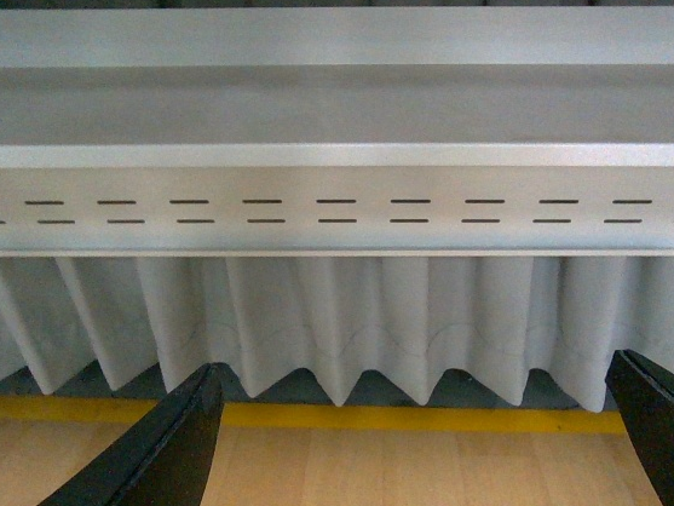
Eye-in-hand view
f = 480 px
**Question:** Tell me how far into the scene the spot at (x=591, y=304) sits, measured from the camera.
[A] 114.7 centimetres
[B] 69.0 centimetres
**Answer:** B

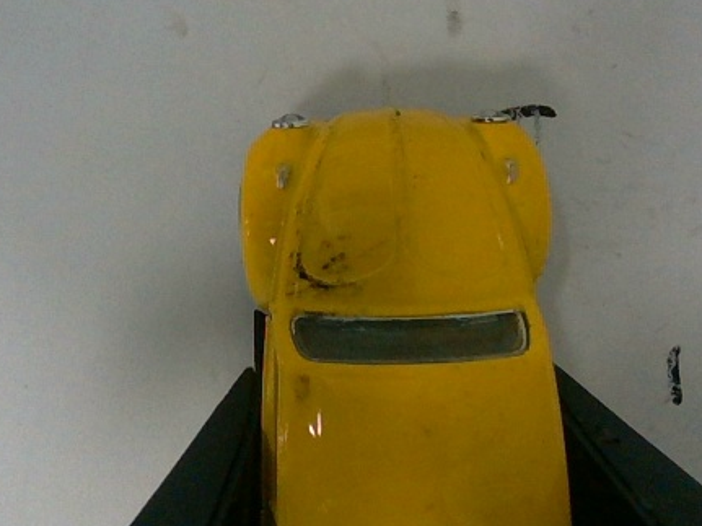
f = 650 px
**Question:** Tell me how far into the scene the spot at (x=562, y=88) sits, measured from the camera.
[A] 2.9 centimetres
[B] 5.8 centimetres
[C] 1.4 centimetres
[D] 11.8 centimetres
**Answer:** D

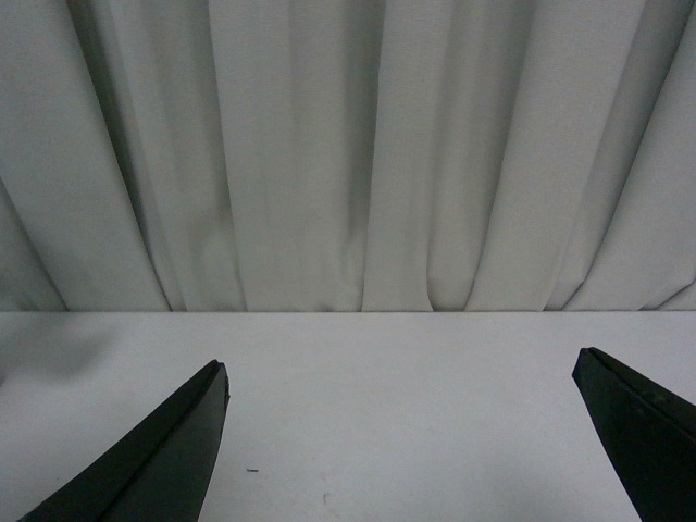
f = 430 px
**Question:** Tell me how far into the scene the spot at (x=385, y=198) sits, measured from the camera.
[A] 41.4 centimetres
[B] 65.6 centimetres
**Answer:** A

